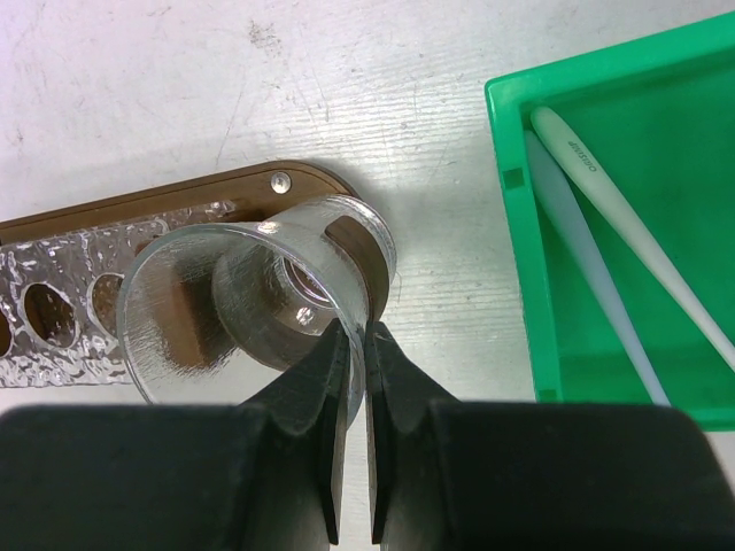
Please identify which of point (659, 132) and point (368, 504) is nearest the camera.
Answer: point (659, 132)
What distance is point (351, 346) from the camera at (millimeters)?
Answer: 130
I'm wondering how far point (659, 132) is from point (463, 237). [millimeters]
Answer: 104
